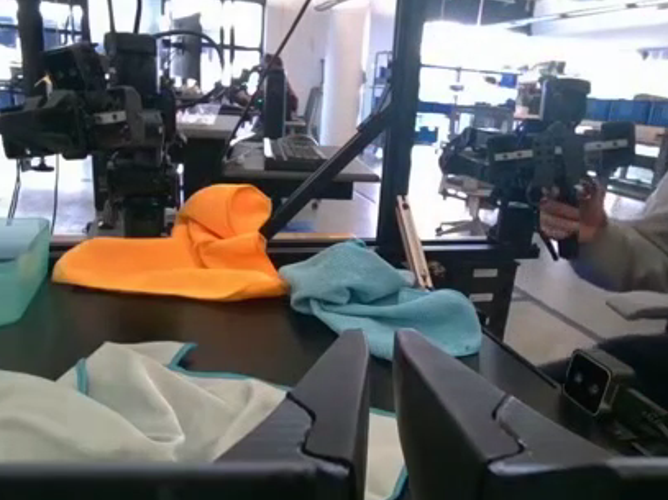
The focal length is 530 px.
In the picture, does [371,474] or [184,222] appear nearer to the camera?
[371,474]

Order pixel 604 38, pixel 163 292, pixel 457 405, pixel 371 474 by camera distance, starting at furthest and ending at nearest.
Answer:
pixel 604 38
pixel 163 292
pixel 371 474
pixel 457 405

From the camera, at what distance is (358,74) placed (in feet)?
14.894

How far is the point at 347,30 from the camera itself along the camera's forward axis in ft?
14.659

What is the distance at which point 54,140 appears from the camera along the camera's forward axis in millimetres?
511

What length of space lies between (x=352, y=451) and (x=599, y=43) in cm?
506.1

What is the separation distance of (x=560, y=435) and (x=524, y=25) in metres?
5.125

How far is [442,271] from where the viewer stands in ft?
2.959

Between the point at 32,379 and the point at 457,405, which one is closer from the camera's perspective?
the point at 457,405

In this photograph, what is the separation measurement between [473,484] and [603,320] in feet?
11.014

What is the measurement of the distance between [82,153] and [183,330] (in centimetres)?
20.1

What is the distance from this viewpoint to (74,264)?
635 mm

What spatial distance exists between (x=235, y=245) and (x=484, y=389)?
61.2 centimetres

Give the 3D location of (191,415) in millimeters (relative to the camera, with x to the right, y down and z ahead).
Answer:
(-108, 125, 397)

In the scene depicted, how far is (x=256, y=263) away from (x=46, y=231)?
25.3cm

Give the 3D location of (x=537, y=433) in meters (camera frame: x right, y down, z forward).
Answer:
(0.025, 0.022, 0.063)

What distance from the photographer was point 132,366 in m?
0.448

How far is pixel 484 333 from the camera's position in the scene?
58.3cm

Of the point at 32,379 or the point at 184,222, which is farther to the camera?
the point at 184,222

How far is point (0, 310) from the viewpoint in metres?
0.520

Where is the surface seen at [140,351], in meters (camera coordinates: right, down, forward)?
(-0.177, 0.093, 0.482)

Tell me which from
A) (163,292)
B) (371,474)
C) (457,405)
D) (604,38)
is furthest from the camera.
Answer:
(604,38)

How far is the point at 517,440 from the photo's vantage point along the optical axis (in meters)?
0.061
